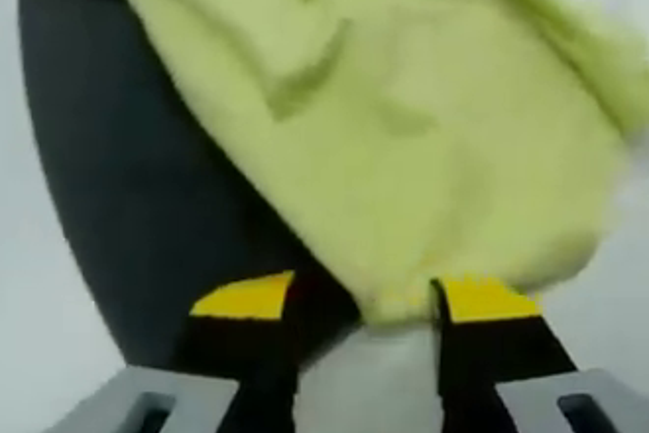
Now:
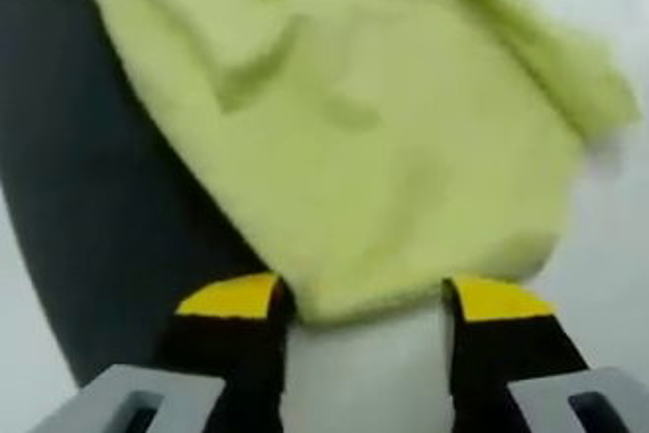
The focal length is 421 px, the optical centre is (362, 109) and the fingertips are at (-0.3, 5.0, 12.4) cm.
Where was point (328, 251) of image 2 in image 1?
[386, 259]
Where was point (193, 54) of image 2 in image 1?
[241, 62]
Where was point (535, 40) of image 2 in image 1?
[575, 36]
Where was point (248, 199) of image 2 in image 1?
[307, 209]
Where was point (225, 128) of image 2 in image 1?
[278, 137]
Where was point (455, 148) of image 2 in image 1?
[502, 147]
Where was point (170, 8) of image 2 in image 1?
[212, 17]
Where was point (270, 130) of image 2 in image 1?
[323, 138]
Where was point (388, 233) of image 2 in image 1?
[441, 239]
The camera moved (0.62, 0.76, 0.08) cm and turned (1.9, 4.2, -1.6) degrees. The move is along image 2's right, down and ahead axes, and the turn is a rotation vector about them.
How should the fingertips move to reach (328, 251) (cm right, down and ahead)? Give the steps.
Same point in image 1: (386, 259)
Lens distortion: small
With the camera's turn undone = (386, 259) rotated by (-1.9, -4.2, 1.6) degrees = (351, 275)
Parallax in y = 275 - 251 = 24 px
Pixels from centre = 275 - 109 = 166 px
Depth = (focal length × move down - pixels from centre × move ahead) / parallax = (421 × 0.76 - 166 × 0.08) / 24 = (319.96 - 13.28) / 24 = 306.68 / 24 = 12.8 cm
Right of the camera ≈ -1.0 cm
Down from the camera ≈ 4.5 cm
From the fingertips = (right, down, depth) - fingertips = (-1.0, 4.5, 12.8) - (-0.3, 5.0, 12.4) = (-0.7, -0.5, 0.4) cm
Is that point where the fingertips would close? yes
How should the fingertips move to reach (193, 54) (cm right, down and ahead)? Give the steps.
Same point in image 1: (241, 62)
Lens distortion: too large to triangulate
Estimated depth ≈ 17.3 cm
Right of the camera ≈ -7.4 cm
Down from the camera ≈ -2.4 cm
From the fingertips = (right, down, depth) - fingertips = (-7.4, -2.4, 17.3) - (-0.3, 5.0, 12.4) = (-7.1, -7.4, 4.9) cm
Is that point where the fingertips would close? no
